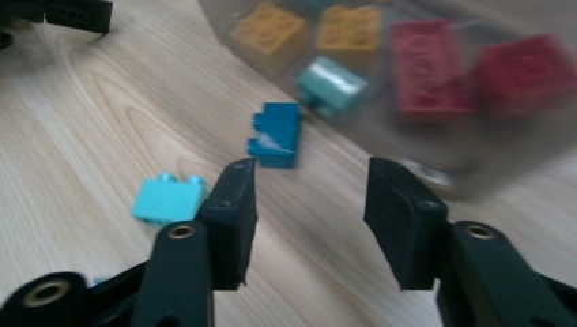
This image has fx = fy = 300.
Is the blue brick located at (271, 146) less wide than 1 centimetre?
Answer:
No.
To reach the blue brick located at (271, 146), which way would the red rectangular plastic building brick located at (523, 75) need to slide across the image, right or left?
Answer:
left
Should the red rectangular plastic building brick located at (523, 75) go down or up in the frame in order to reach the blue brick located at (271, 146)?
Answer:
down
